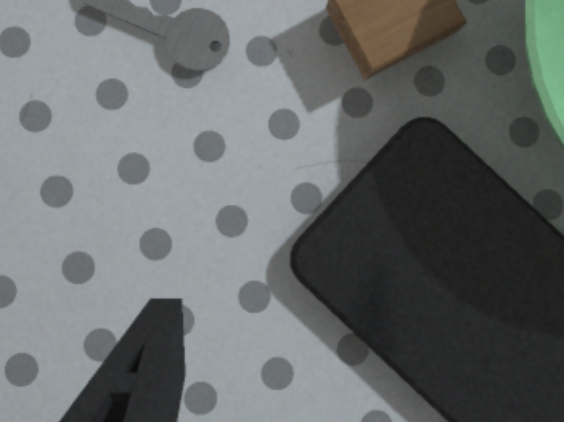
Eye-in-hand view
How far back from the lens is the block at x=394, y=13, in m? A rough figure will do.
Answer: Estimated at 0.30 metres.
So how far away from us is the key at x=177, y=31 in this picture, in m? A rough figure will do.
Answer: I'd say 0.31 metres.
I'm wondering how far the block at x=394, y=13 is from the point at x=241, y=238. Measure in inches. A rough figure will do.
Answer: Best guess: 4 inches.
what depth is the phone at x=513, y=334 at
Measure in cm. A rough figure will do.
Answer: Looks like 31 centimetres.
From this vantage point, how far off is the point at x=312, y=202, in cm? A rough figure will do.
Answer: It's roughly 31 centimetres from the lens.
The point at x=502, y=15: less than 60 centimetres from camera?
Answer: yes
